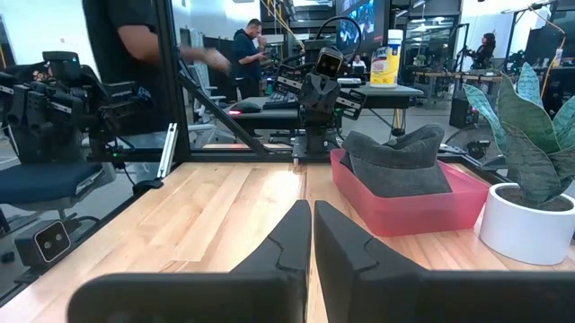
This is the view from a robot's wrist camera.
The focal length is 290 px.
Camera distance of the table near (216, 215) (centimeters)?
51.0 cm
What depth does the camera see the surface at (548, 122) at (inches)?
12.5 in
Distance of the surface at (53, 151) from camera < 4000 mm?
yes
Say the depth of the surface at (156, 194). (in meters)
0.602 m
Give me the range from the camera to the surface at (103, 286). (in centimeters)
3.5 cm
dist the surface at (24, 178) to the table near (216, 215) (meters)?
1.667 m
